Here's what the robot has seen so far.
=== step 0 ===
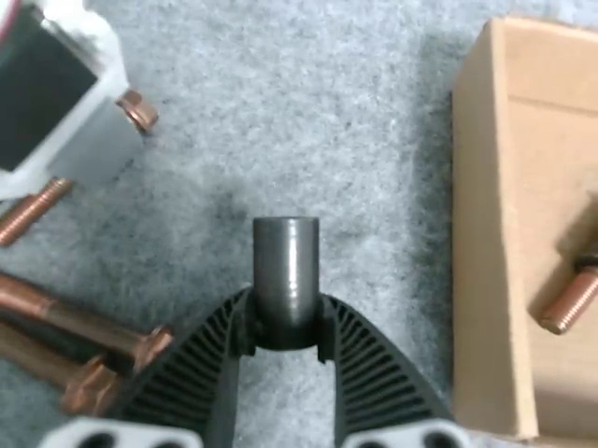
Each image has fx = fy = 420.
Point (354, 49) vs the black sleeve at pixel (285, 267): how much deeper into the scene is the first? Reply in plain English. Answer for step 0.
89 millimeters farther.
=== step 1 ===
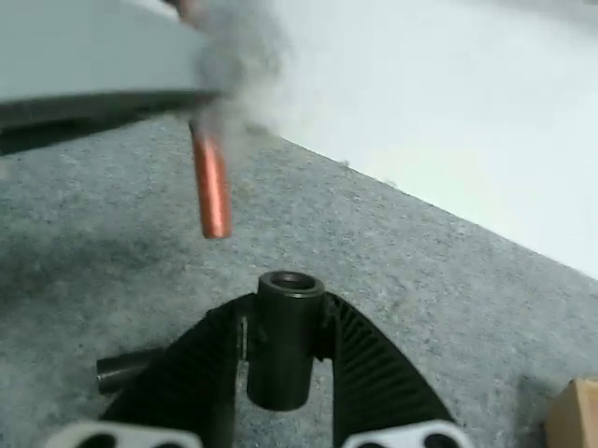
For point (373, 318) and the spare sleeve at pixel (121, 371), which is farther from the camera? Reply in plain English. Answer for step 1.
Point (373, 318) is more distant.
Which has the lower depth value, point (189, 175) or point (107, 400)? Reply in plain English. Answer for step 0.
Pretty sure it's point (107, 400).
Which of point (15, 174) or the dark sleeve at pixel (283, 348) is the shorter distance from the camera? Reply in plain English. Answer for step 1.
The dark sleeve at pixel (283, 348) is closer to the camera.
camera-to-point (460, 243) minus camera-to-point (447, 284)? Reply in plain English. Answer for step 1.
I'd say 61 millimeters.
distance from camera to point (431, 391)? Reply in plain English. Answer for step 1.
Looks like 87 millimeters.
